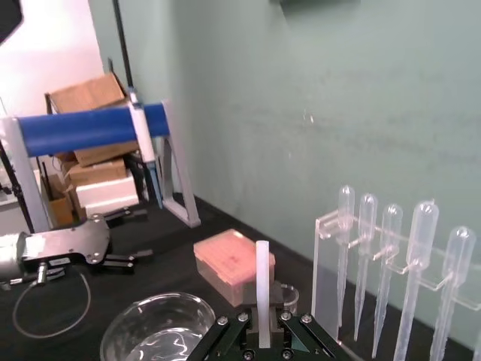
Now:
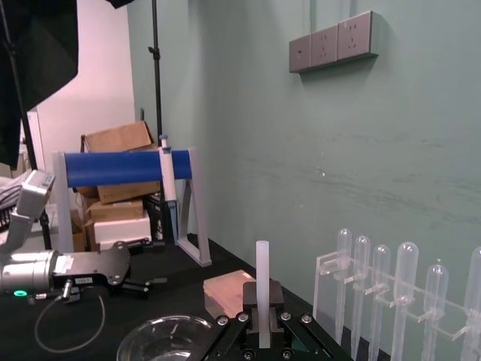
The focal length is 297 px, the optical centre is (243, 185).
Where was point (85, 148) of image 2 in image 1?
[52, 108]
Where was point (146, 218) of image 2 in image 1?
[130, 177]
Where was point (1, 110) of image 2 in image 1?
out of view
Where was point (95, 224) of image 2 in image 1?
[77, 188]
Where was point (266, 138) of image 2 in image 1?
[248, 83]
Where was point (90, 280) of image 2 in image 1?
[67, 261]
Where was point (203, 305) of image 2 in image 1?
[195, 269]
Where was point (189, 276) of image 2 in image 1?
[178, 238]
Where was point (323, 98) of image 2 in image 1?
[309, 33]
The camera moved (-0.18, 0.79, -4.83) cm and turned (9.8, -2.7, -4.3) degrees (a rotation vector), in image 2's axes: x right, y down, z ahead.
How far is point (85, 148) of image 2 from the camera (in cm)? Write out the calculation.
In image 1: (52, 108)
Lens distortion: small
With the camera's turn undone = (52, 108) rotated by (-9.8, 2.7, 4.3) degrees = (81, 149)
Disparity in x = 81 − 85 = -4 px, too small to triangulate
Estimated depth ≈ 179.2 cm
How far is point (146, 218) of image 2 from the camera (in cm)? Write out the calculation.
In image 1: (130, 177)
Lens distortion: small
With the camera's turn undone = (130, 177) rotated by (-9.8, 2.7, 4.3) degrees = (144, 220)
Disparity in x = 144 − 146 = -2 px, too small to triangulate
Estimated depth ≈ 177.4 cm
